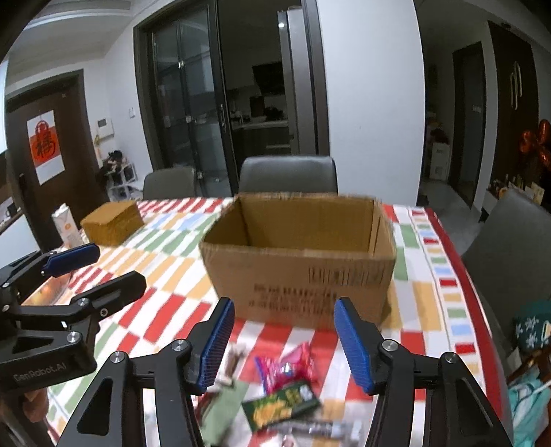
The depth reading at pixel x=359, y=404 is 19.0 centimeters.
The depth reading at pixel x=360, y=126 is 117.3 centimeters.
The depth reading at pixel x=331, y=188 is 76.1 centimeters.
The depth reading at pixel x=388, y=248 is 23.3 centimeters.
